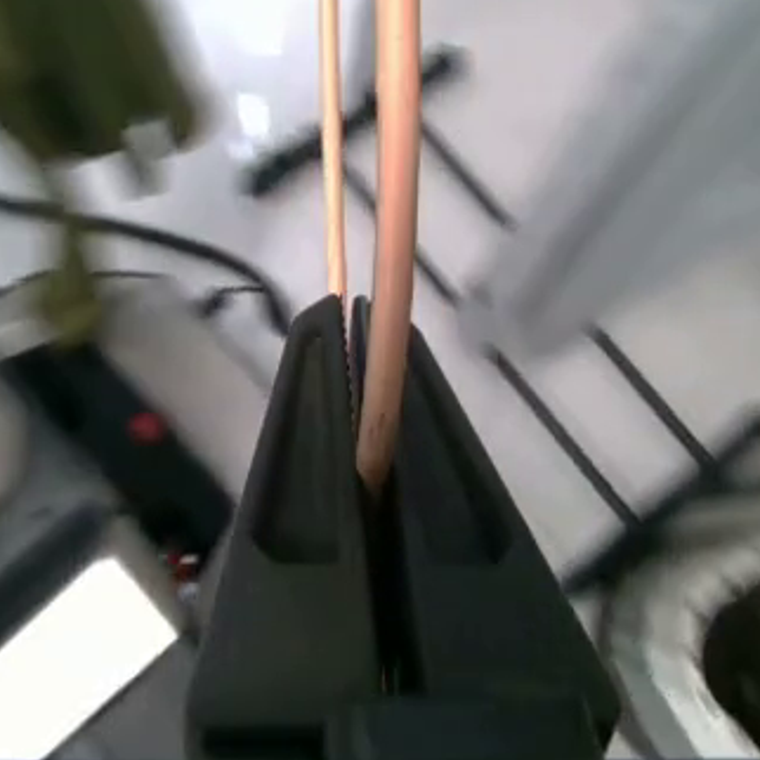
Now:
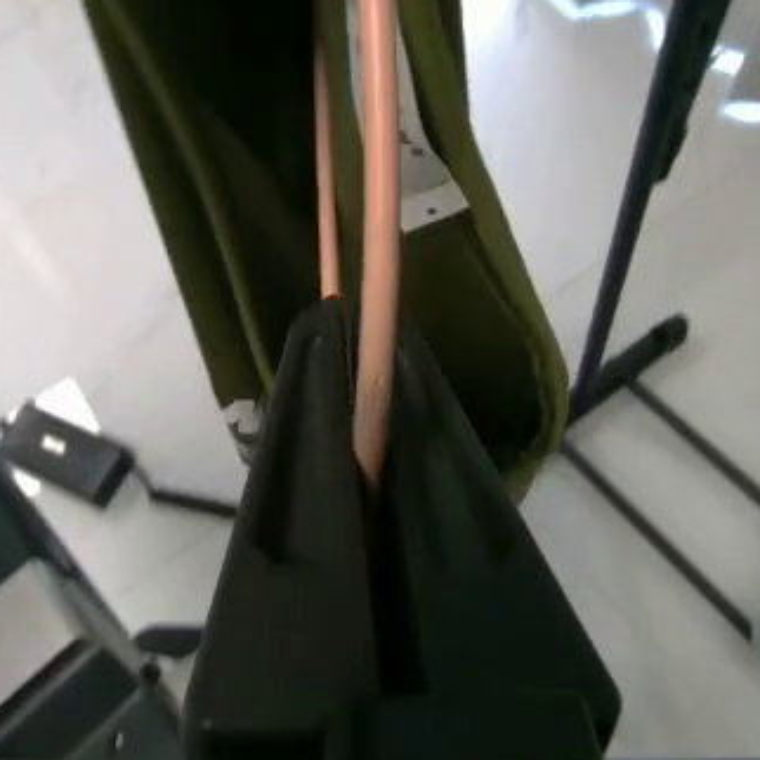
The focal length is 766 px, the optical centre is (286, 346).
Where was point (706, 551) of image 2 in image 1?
[441, 253]
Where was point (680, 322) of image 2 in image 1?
[460, 53]
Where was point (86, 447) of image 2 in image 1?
out of view
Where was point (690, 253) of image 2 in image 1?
out of view
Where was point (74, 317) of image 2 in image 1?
out of view
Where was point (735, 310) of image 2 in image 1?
[500, 46]
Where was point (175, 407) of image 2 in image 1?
out of view
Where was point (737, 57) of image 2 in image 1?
out of view
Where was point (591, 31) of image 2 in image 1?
out of view
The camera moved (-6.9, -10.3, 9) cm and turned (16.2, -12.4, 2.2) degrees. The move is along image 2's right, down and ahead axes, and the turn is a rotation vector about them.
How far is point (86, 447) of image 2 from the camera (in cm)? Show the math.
Same point in image 1: out of view, so can't triangulate
Depth ≈ 116.0 cm
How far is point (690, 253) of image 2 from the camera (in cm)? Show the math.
Same point in image 1: out of view, so can't triangulate
Depth ≈ 121.6 cm
